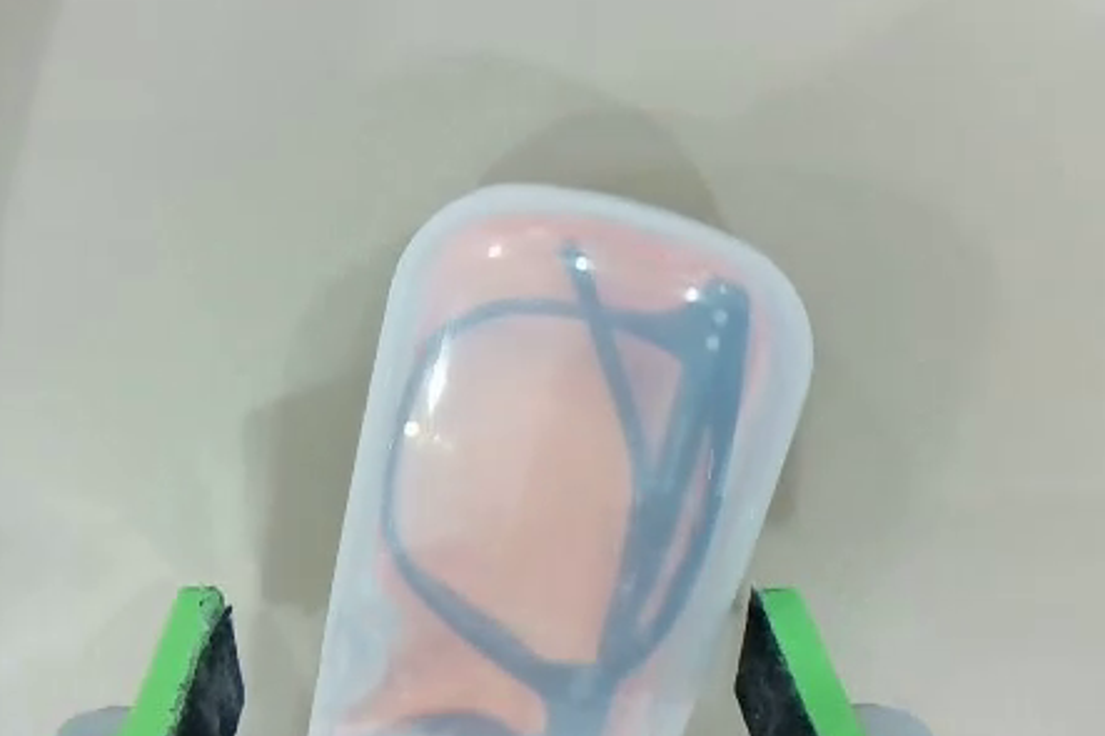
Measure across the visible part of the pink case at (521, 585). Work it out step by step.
Real size ~ 6.9 cm
Endpoints: (340, 548), (721, 627)
Size in pixels = sqrt((721 - 340)**2 + (627 - 548)**2) = 389 px
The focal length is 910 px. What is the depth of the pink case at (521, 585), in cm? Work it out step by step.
Depth = focal length * real size / size in pixels = 910 * 6.9 / 389 = 16.1 cm
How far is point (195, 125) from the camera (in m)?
0.138
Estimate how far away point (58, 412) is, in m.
0.151
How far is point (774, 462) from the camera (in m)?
0.151
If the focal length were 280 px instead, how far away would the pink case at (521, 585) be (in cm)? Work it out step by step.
Depth = focal length * real size / size in pixels = 280 * 6.9 / 389 = 5.0 cm
